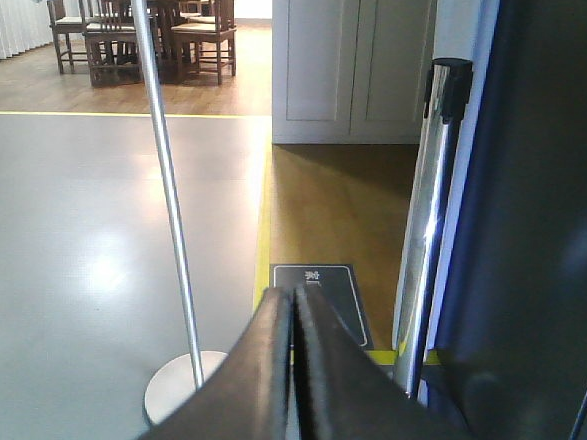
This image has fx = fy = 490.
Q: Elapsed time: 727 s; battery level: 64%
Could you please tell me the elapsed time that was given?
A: The elapsed time given is 727 s.
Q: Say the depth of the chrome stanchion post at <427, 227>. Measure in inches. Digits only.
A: 37.4
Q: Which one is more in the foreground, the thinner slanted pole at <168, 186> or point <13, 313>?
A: thinner slanted pole at <168, 186>
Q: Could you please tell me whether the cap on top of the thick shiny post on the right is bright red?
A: No, the top of that post is black rather than bright red.
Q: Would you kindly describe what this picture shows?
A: It shows an indoor floor with two upright metal poles, a dark rectangular panel between them, yellow strips along the floor, and pale cabinet doors and wooden furniture in the background.
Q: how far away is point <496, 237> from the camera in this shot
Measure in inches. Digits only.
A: 39.3
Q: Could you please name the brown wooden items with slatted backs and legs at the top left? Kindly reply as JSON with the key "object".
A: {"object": "chairs"}
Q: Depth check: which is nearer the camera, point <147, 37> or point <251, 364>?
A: point <251, 364>
